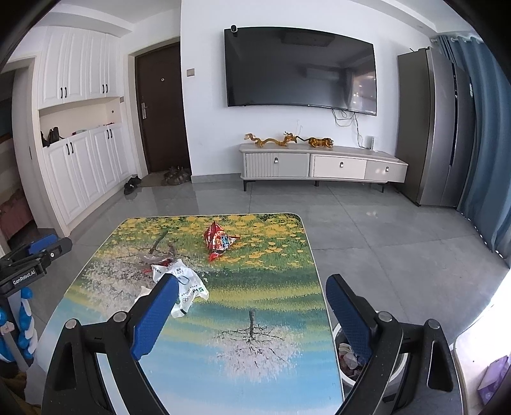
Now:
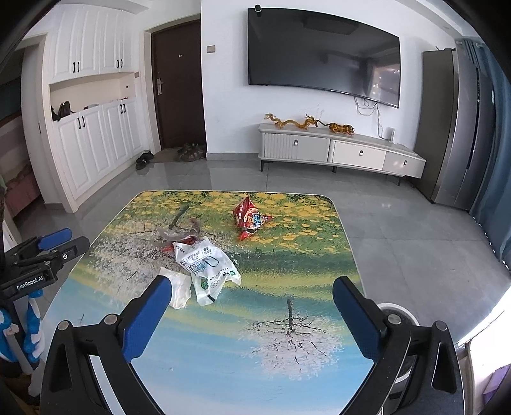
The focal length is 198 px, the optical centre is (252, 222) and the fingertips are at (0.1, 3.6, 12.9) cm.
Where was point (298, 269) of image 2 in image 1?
[261, 284]
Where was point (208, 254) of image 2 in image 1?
[180, 274]
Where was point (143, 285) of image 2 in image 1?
[127, 302]
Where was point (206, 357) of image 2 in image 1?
[179, 361]
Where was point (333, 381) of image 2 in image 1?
[292, 385]
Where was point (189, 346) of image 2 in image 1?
[164, 352]
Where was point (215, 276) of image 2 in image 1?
[186, 292]
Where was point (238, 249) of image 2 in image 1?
[208, 269]
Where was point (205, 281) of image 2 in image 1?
[178, 297]
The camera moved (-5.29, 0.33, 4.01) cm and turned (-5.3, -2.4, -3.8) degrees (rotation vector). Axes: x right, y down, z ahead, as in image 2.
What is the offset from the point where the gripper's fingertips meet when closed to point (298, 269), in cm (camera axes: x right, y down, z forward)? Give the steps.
Match in image 1: (261, 284)
Lens distortion: too large to triangulate
Estimated depth ≈ 32.1 cm
Right of the camera ≈ 7.8 cm
Down from the camera ≈ 7.9 cm
Offset = (right, down, depth) − fingertips = (7.8, 7.9, 32.1) − (0.1, 3.6, 12.9) = (7.7, 4.3, 19.2) cm
Would closing now pinch that exact spot? no
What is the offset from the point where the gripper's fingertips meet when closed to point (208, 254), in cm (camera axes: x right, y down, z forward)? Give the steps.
Match in image 1: (180, 274)
Lens distortion: too large to triangulate
Estimated depth ≈ 32.1 cm
Right of the camera ≈ -7.4 cm
Down from the camera ≈ 5.3 cm
Offset = (right, down, depth) − fingertips = (-7.4, 5.3, 32.1) − (0.1, 3.6, 12.9) = (-7.5, 1.7, 19.2) cm
Would closing now pinch that exact spot? no
